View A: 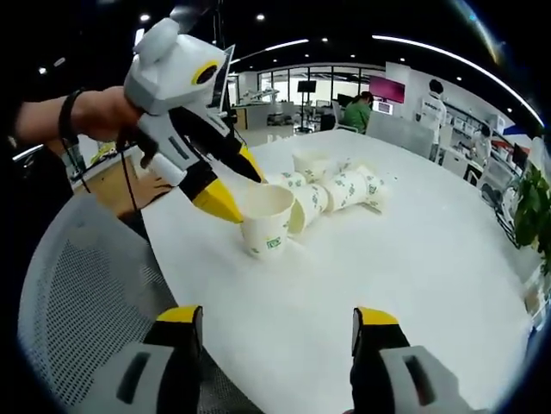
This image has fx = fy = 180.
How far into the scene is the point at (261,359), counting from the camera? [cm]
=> Approx. 14.3 centimetres.
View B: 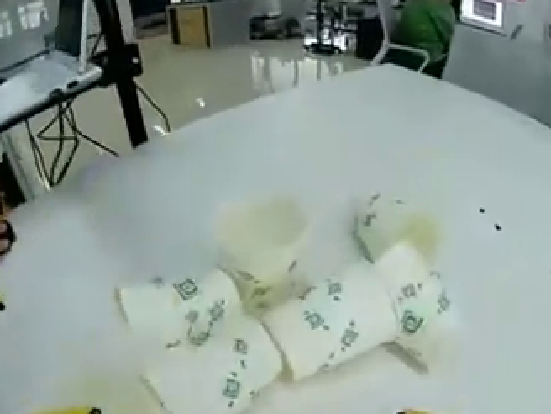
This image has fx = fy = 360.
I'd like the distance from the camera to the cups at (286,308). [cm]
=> Approx. 23.5 centimetres.
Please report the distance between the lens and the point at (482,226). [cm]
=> Approx. 39.2 centimetres.
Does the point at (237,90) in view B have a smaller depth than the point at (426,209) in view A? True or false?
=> False.
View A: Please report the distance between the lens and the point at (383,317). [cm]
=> Approx. 8.1 centimetres.
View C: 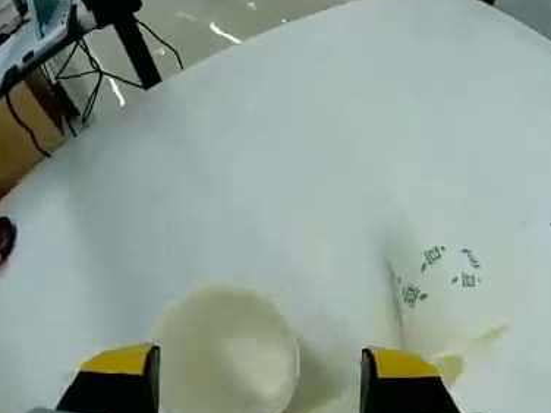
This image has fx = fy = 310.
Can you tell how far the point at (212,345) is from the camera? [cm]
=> Approx. 13.2 centimetres.
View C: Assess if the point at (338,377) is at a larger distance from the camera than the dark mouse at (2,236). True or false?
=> False.
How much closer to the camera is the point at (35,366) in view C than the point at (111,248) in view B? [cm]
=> 16.8 centimetres.
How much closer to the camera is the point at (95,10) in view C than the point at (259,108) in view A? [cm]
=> 381.9 centimetres.
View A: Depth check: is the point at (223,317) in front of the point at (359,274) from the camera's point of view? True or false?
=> True.
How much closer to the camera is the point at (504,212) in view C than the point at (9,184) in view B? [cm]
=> 143.8 centimetres.
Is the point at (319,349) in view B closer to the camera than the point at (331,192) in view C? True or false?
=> True.
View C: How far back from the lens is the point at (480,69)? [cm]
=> Approx. 36.0 centimetres.
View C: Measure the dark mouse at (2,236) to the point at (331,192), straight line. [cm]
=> Approx. 38.3 centimetres.
